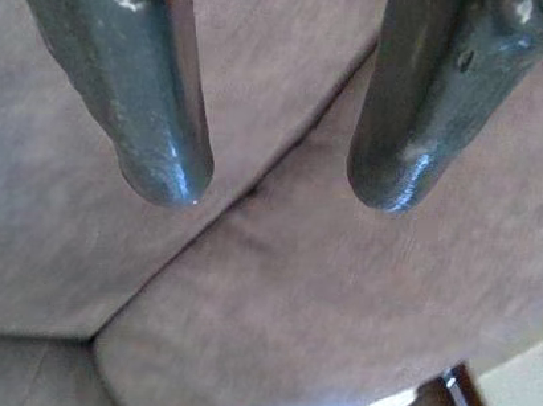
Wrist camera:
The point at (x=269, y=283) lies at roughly 0.43 meters from the camera.
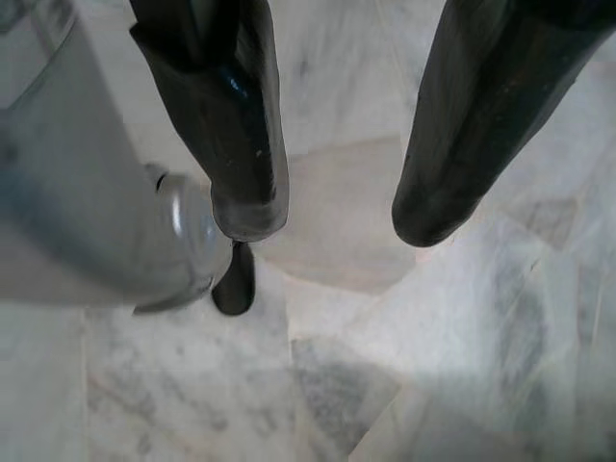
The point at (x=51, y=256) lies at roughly 0.15 meters from the camera.
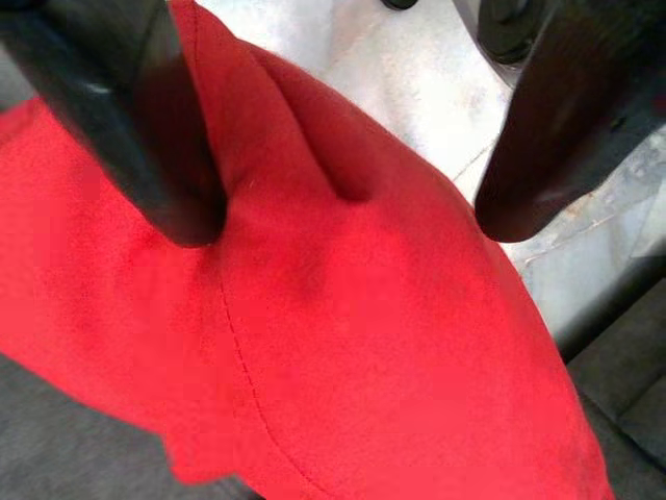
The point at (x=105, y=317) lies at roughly 0.10 meters from the camera.
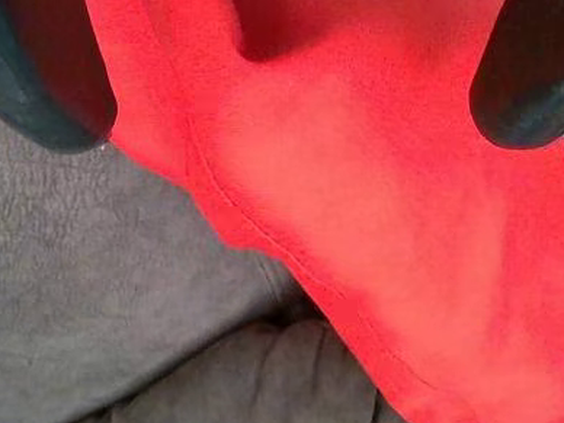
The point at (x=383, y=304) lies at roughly 0.16 meters from the camera.
